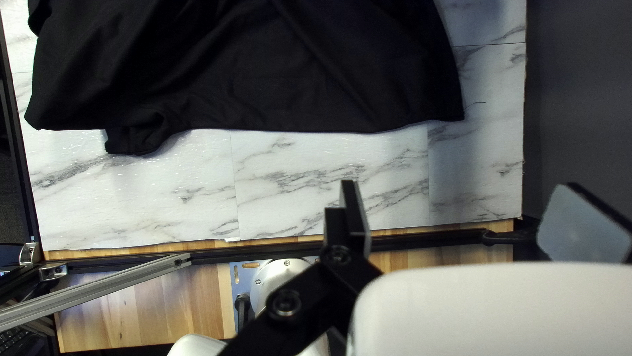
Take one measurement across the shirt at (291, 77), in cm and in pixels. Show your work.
Physical size ≈ 60.9 cm
Edge pixels: (33, 77), (458, 77)
Size in pixels = 458 - 33 = 425 px
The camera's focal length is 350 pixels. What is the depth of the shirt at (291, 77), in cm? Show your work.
Distance from the camera = focal length × physical size / size in pixels = 350 × 60.9 / 425 = 50.2 cm
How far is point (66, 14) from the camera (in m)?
0.487
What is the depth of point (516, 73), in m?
0.539
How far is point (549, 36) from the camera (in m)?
0.519
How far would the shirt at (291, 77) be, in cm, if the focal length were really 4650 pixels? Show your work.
Distance from the camera = focal length × physical size / size in pixels = 4650 × 60.9 / 425 = 666.3 cm
